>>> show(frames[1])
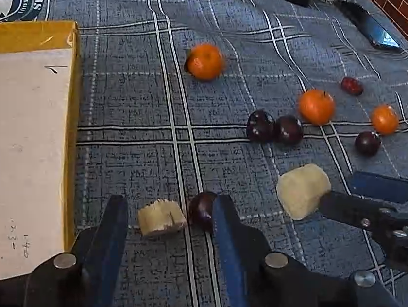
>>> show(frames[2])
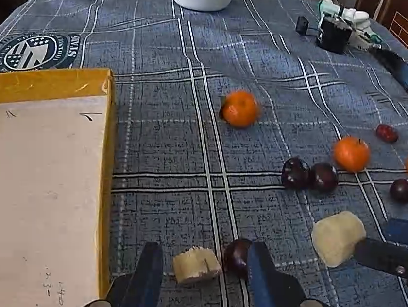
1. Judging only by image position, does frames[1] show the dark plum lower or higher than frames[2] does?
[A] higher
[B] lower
A
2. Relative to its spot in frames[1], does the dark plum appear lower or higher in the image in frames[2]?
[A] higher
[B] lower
B
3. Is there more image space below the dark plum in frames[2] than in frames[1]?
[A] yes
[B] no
B
